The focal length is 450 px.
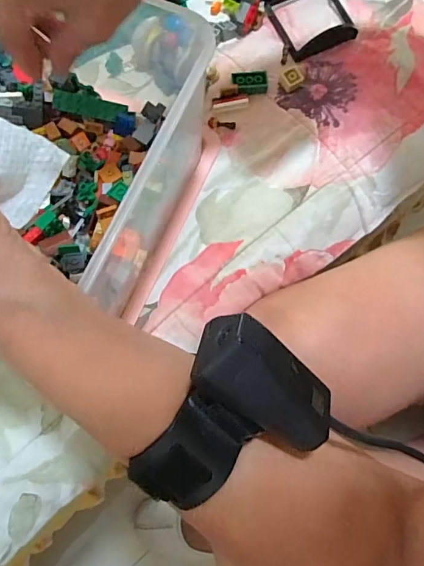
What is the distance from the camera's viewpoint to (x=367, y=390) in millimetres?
316

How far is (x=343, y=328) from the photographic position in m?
0.309

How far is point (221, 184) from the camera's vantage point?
1.249 ft

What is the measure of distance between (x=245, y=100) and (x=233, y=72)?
3.3cm

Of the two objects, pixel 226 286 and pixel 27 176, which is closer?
pixel 27 176

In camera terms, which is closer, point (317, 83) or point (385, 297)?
point (385, 297)

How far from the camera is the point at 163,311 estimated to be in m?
0.345

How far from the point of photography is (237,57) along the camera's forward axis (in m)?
0.426

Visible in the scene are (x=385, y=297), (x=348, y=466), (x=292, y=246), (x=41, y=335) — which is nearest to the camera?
(x=41, y=335)

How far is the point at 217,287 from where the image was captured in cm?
35.2

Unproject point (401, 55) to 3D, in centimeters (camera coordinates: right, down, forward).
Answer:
(17.0, -20.5, 42.0)

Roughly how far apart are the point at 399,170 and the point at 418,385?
0.187 m

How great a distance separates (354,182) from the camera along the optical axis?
389mm

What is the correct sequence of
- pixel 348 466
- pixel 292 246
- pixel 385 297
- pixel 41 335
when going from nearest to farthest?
pixel 41 335
pixel 348 466
pixel 385 297
pixel 292 246

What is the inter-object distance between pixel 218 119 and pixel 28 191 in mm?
216

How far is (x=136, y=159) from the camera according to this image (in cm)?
37.1

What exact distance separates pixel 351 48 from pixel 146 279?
11.33 inches

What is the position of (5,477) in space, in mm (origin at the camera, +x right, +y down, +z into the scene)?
(-144, 136, 305)

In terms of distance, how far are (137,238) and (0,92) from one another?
0.169 metres

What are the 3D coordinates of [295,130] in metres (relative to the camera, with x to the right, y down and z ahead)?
(0.072, -0.131, 0.395)

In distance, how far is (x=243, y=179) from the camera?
0.380 metres

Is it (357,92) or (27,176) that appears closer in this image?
(27,176)

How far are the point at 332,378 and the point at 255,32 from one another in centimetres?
32.8
